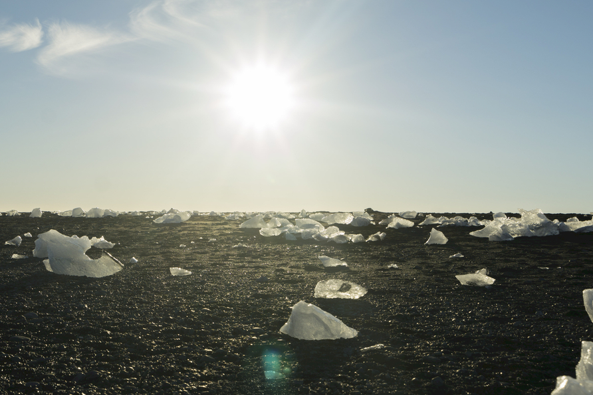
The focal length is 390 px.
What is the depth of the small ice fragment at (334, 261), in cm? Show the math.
Edge pixels: (318, 257), (347, 266)
Actual span ≈ 35.7 cm
Apparent span = √((347 - 318)² + (266 - 257)²) = 30 px
Depth = focal length · actual span / apparent span = 390 · 35.7 / 30 = 464.1 cm
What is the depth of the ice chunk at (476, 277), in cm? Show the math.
Edge pixels: (455, 276), (495, 280)
Actual span ≈ 36.0 cm
Apparent span = √((495 - 455)² + (280 - 276)²) = 40 px
Depth = focal length · actual span / apparent span = 390 · 36.0 / 40 = 351.0 cm
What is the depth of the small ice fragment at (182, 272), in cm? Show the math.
Edge pixels: (170, 271), (191, 271)
Actual span ≈ 22.4 cm
Apparent span = 191 - 170 = 21 px
Depth = focal length · actual span / apparent span = 390 · 22.4 / 21 = 416.0 cm
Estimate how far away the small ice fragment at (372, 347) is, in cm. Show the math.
Edge pixels: (361, 350), (384, 345)
Actual span ≈ 13.0 cm
Apparent span = √((384 - 361)² + (350 - 345)²) = 24 px
Depth = focal length · actual span / apparent span = 390 · 13.0 / 24 = 211.2 cm
